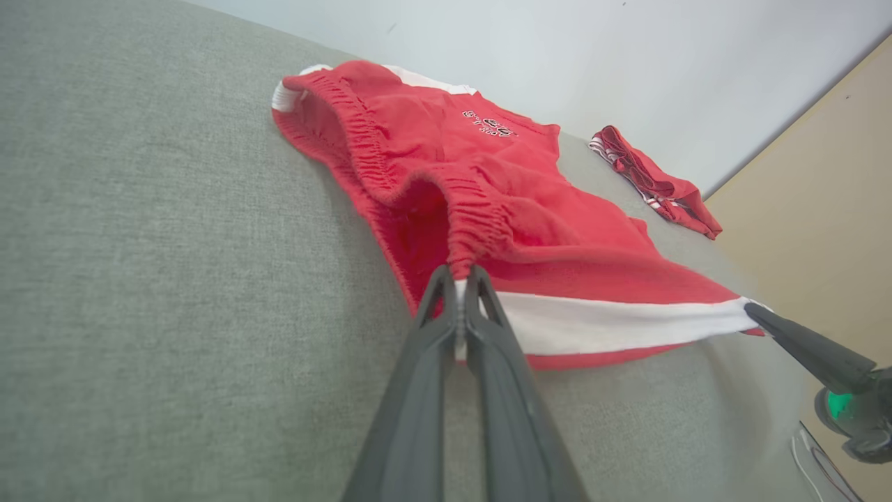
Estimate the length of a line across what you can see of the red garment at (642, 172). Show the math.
Physical span ~ 25.6 cm
Endpoints: (595, 134), (719, 234)
Span in the image = sqrt((719 - 595)**2 + (234 - 134)**2) = 159 px
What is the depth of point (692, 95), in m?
0.83
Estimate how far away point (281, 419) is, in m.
0.12
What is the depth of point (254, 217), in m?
0.15
